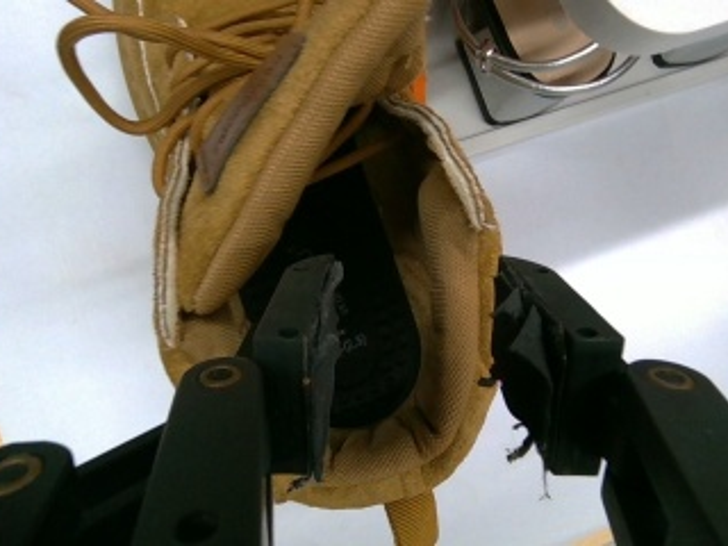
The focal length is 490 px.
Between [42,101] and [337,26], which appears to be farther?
[42,101]

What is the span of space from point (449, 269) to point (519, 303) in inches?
1.59

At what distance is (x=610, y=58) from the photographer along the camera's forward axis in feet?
0.71

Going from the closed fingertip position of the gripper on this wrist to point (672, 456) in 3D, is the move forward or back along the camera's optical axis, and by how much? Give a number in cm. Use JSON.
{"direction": "back", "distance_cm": 5.6}

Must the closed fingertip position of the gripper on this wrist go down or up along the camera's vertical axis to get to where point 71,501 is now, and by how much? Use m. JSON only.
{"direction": "down", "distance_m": 0.021}

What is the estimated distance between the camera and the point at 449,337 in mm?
138

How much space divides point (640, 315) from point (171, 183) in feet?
0.90

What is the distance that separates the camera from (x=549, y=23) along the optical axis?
21.4 cm

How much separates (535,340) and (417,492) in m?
0.08

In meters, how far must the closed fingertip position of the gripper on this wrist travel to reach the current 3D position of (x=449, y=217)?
0.03

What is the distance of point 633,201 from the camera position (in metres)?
0.29

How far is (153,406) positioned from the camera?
0.27 metres

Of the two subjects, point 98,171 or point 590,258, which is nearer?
point 98,171

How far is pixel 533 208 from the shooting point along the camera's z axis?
0.28m

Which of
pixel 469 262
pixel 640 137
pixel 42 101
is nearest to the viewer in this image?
pixel 469 262

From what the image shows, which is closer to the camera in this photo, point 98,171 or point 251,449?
point 251,449

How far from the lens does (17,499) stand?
53 mm

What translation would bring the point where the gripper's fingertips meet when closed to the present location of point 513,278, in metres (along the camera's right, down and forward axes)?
(0.018, -0.005, -0.012)

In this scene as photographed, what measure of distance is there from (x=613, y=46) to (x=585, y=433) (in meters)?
0.09

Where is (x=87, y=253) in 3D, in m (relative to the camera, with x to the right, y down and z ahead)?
(-0.143, -0.010, 0.256)

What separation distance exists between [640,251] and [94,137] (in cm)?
31.1

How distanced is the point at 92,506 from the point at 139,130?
137mm

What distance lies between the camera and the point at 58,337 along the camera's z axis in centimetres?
25.8

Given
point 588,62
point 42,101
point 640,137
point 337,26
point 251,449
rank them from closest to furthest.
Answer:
point 251,449 → point 337,26 → point 588,62 → point 42,101 → point 640,137

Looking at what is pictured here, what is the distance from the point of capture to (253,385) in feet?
0.23

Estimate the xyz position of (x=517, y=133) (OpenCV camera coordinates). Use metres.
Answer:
(0.084, -0.077, 0.268)

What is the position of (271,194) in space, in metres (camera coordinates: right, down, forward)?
(-0.020, -0.017, 0.108)
